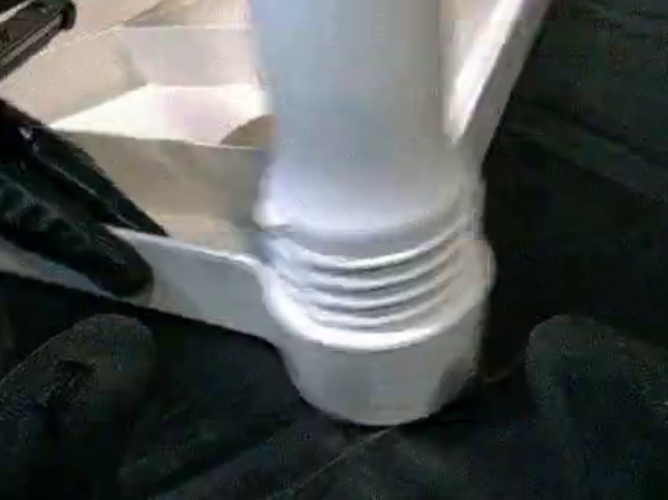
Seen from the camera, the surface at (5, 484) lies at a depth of 5.7 cm.
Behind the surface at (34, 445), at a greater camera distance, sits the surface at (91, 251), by 12.3 cm.
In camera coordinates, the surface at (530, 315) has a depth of 20.1 cm.
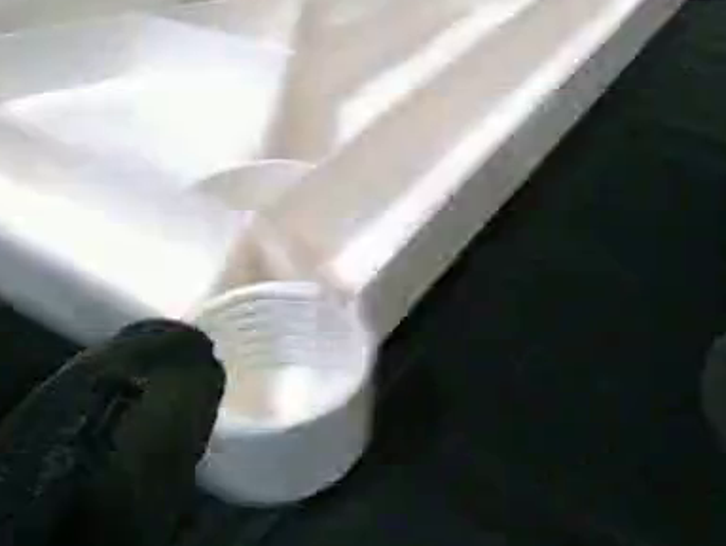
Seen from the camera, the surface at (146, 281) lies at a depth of 26.0 cm.
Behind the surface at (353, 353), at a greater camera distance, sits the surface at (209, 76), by 21.5 cm.
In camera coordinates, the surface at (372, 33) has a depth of 47.9 cm.
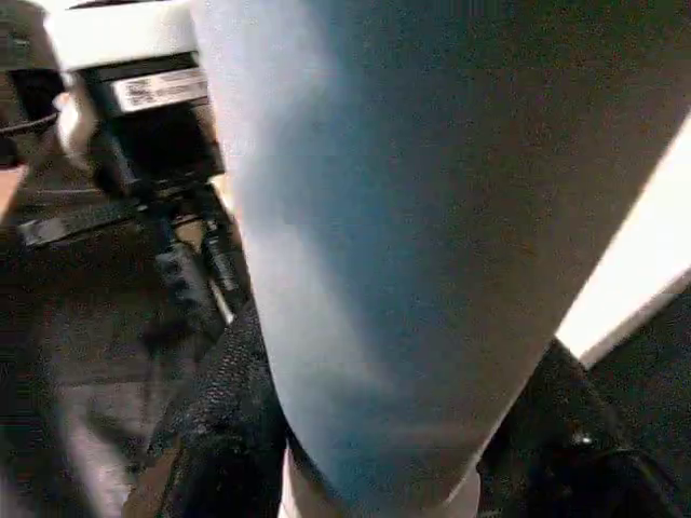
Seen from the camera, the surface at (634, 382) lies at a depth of 19.8 cm.
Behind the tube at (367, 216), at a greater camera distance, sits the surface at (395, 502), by 3.9 cm.
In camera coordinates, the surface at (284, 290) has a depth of 5.7 cm.
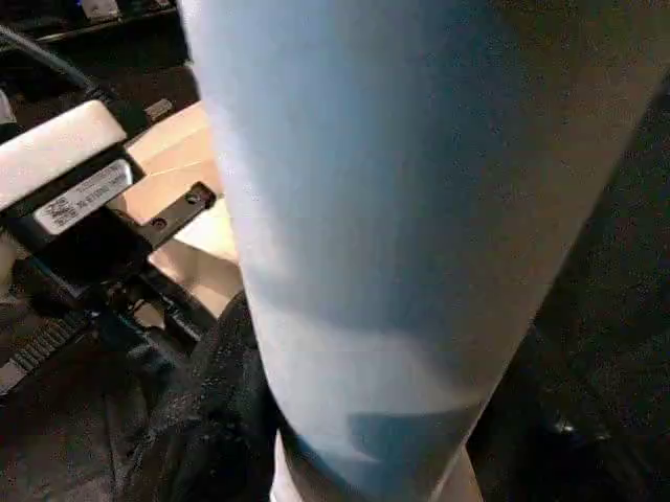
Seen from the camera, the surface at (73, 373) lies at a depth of 24.0 cm.
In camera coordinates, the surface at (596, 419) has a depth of 6.6 cm.
